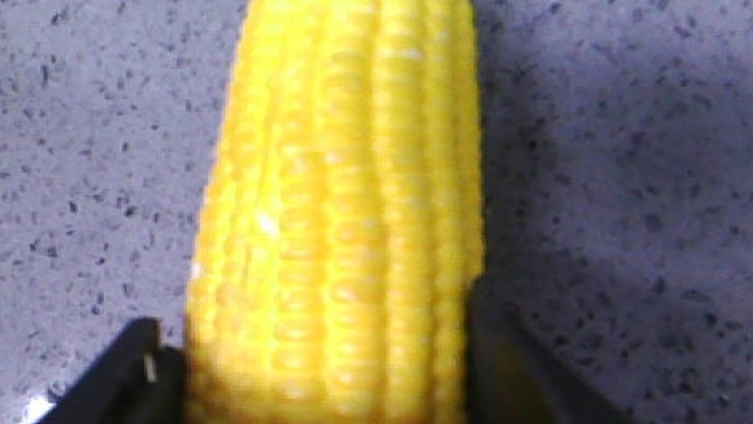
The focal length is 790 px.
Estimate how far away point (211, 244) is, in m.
0.122
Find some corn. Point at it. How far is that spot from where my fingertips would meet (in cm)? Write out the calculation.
Where the fingertips would meet: at (323, 373), depth ≈ 11.7 cm
Corn: at (338, 248), depth ≈ 11.1 cm
Forward = object depth − fingertip depth = 11.1 − 11.7 = -0.6 cm
Right of the fingertips ≈ 0.2 cm
Down from the fingertips ≈ -1.9 cm
Total distance = √(forward² + right² + down²) = √((-0.6)² + 0.2² + (-1.9)²) = 2.0 cm
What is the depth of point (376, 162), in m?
0.117
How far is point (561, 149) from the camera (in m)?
0.154
